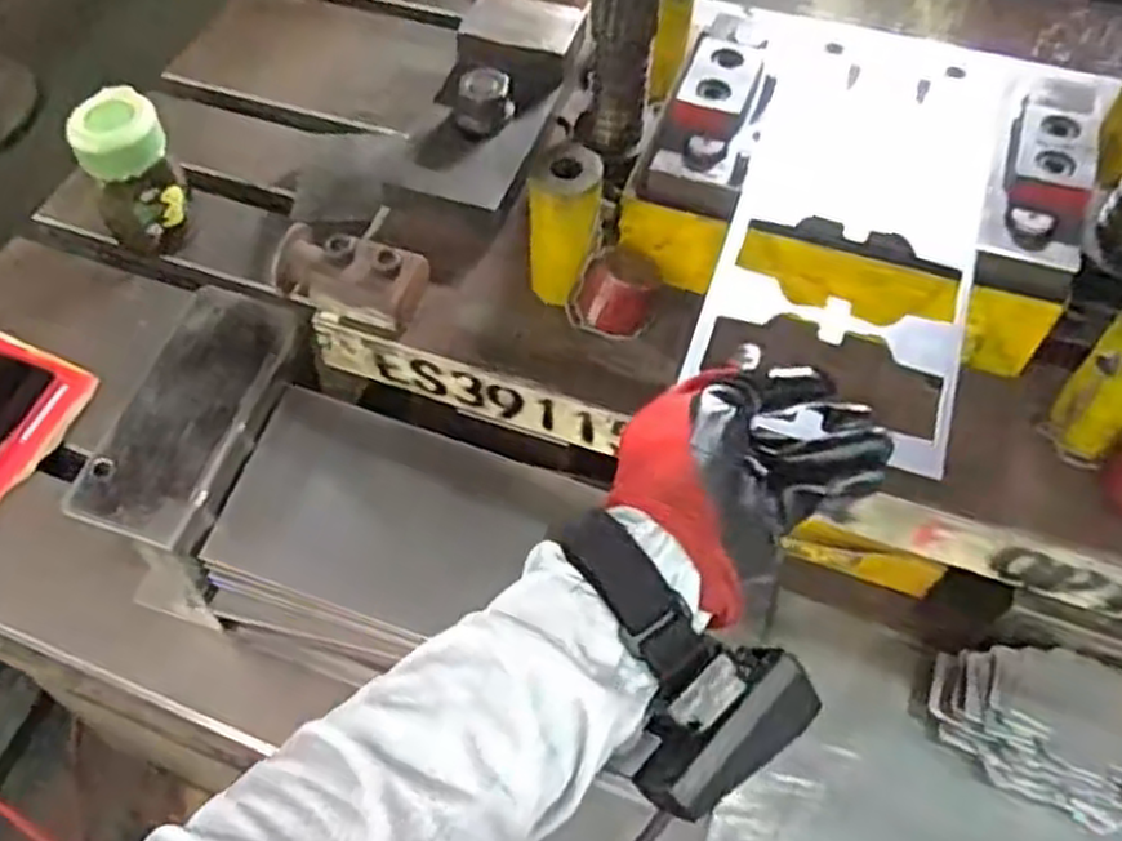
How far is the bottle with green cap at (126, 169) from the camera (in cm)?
77.9
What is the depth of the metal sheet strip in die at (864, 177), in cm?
53.1
